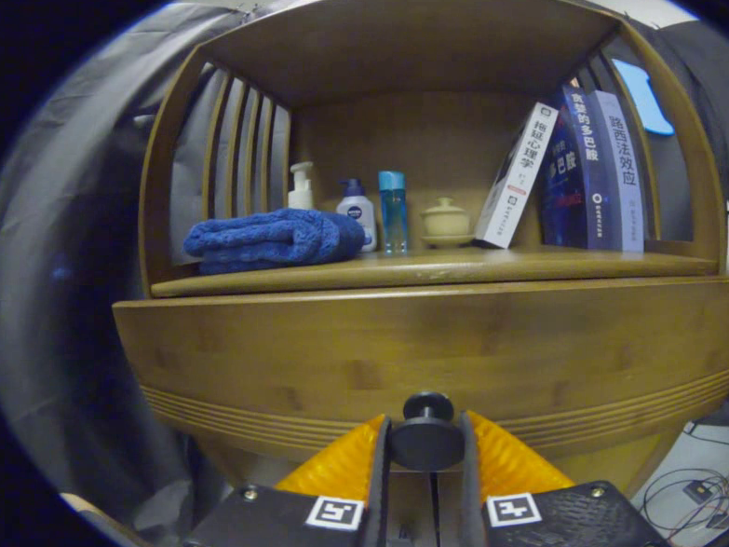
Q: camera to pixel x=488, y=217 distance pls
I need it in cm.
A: 38.0 cm
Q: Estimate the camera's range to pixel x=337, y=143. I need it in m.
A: 0.551 m
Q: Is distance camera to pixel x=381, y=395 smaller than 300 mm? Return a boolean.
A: True
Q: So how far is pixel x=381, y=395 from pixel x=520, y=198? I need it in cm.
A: 31.0 cm
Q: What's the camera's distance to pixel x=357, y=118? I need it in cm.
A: 53.6 cm
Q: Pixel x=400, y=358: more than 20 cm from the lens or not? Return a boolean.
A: False
